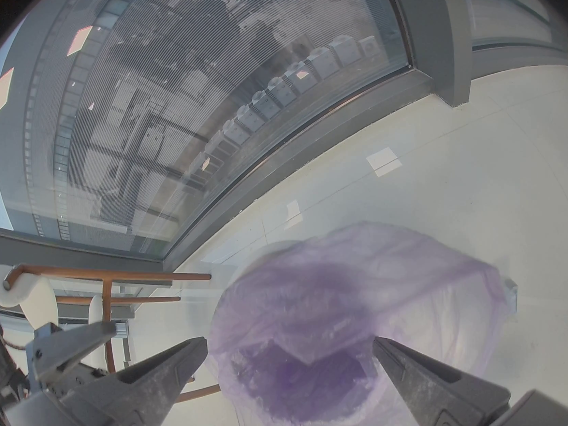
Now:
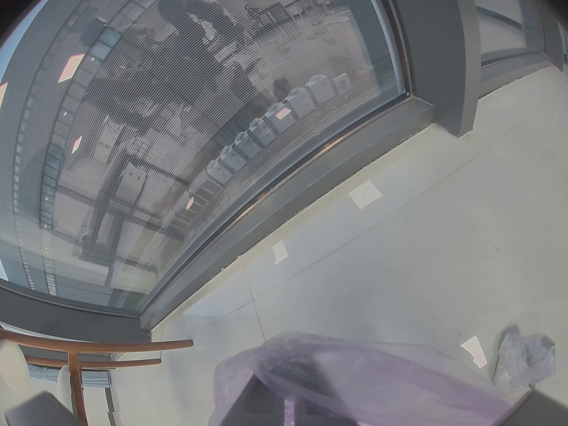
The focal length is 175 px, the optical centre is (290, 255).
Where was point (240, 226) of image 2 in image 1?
[258, 174]
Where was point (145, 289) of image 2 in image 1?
[168, 237]
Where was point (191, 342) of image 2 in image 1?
[209, 276]
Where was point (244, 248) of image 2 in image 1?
[260, 193]
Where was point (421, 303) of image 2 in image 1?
[404, 239]
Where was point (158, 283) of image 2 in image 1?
[180, 231]
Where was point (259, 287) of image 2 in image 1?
[271, 224]
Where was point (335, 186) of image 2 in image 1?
[341, 141]
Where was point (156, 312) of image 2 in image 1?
[178, 255]
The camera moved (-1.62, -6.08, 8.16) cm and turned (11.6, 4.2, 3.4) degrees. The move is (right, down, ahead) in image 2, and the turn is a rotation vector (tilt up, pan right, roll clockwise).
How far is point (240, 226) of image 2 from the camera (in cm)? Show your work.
Match in image 1: (258, 174)
Lens distortion: too large to triangulate
Depth by eye ≈ 45.7 cm
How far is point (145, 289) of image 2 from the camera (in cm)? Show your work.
Match in image 1: (168, 237)
Lens distortion: too large to triangulate
Depth by eye ≈ 61.9 cm
